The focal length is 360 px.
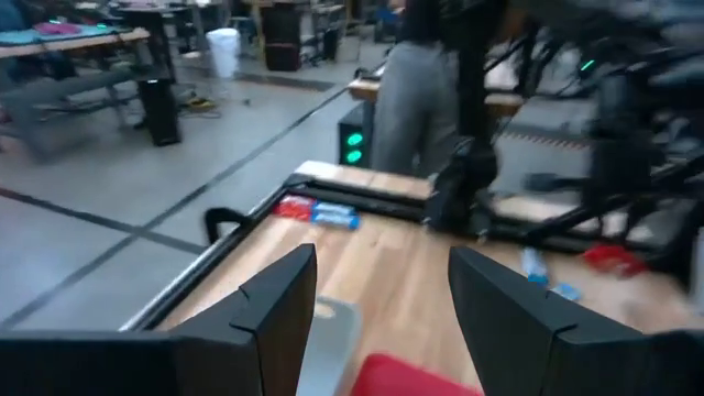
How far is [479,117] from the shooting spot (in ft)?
1.97

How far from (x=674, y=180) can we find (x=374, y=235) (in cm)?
47.4

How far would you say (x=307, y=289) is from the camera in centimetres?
9.0

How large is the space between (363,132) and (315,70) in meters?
3.95

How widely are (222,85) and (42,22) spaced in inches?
84.44

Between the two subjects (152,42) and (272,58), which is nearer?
(152,42)

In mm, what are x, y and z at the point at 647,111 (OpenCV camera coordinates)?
(292, -89, 351)

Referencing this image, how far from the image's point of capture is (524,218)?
69.8 cm

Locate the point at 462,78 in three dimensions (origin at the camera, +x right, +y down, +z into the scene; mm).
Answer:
(180, -203, 590)

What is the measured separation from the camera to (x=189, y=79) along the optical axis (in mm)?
4642

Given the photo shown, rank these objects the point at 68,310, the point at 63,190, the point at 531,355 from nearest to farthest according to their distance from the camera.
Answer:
the point at 531,355, the point at 68,310, the point at 63,190

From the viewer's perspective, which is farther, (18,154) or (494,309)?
(18,154)

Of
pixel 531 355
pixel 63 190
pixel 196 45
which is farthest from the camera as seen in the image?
pixel 196 45

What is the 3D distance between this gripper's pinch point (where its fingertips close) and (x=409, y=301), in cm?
45.5

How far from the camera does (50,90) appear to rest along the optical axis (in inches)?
108.01

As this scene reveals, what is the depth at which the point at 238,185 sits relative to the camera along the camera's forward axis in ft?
8.53

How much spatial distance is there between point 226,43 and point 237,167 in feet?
9.05

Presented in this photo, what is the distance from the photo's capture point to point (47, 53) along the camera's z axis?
104.47 inches

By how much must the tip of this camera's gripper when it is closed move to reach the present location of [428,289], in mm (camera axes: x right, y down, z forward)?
(107, 121, 451)

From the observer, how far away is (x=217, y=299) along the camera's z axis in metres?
0.53

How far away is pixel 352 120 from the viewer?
2.27 m

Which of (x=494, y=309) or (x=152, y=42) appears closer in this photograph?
(x=494, y=309)

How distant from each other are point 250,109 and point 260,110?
12.9 centimetres

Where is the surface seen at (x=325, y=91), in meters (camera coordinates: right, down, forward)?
(-0.391, -1.456, 4.759)

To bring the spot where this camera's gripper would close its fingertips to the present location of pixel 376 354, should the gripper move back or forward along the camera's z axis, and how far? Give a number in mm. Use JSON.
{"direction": "forward", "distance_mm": 277}

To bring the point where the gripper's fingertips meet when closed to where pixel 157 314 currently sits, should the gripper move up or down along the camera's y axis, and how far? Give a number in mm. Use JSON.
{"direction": "down", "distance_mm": 139}

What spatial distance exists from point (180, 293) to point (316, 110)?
3745mm
